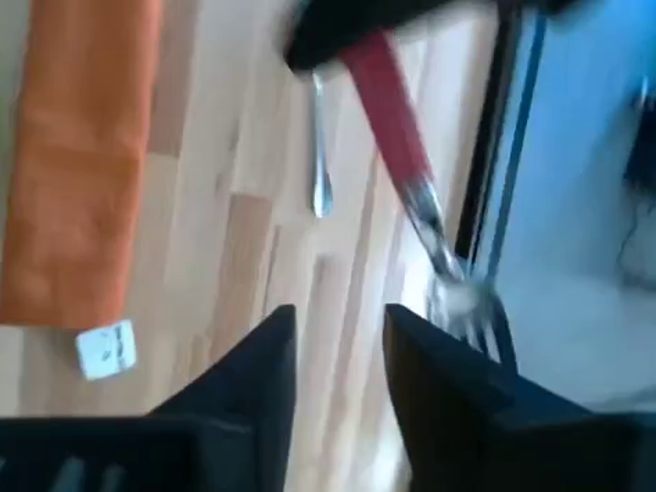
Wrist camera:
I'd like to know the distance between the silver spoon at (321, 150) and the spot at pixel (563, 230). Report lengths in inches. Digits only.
88.2
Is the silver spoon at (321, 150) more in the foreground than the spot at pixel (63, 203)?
no
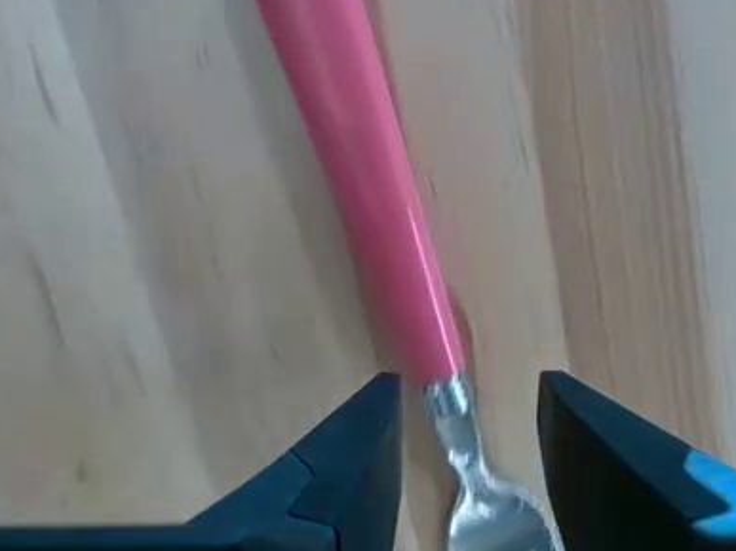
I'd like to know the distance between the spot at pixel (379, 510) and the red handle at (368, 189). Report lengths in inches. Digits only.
2.7
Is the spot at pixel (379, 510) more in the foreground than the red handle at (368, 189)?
yes
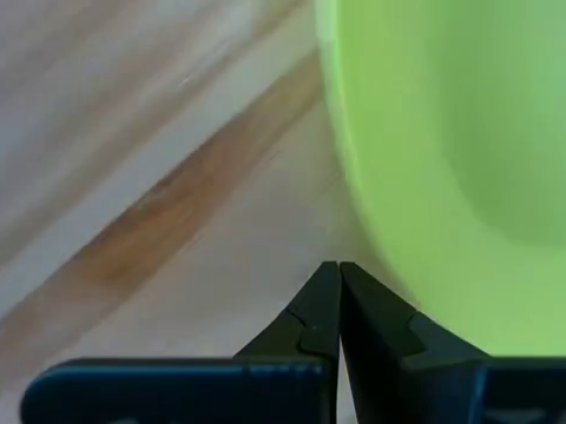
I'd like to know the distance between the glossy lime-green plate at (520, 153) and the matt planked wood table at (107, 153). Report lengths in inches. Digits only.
4.9
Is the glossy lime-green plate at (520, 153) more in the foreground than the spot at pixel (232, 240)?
no
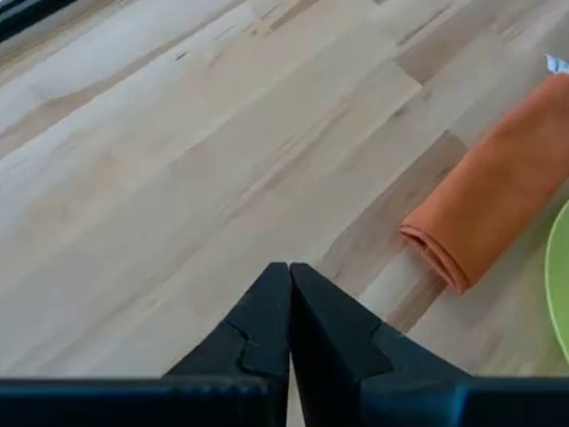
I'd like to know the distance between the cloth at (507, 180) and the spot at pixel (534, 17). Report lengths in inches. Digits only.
9.1
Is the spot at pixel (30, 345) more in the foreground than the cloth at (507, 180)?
yes
